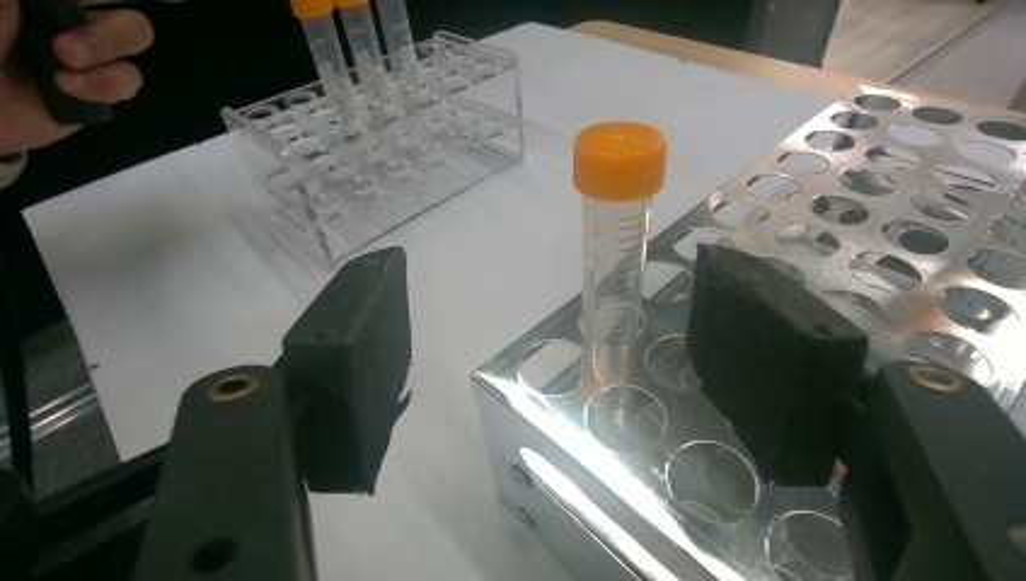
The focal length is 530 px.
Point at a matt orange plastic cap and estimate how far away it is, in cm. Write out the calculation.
Location: (620, 146)
Edges: (574, 160), (664, 160)
Span in the image = 664 - 574 = 90 px
Actual span: about 2.0 cm
Distance = focal length * actual span / span in the image = 530 * 2.0 / 90 = 11.8 cm
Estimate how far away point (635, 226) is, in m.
0.13
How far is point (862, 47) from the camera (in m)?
2.24
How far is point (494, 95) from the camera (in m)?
0.45
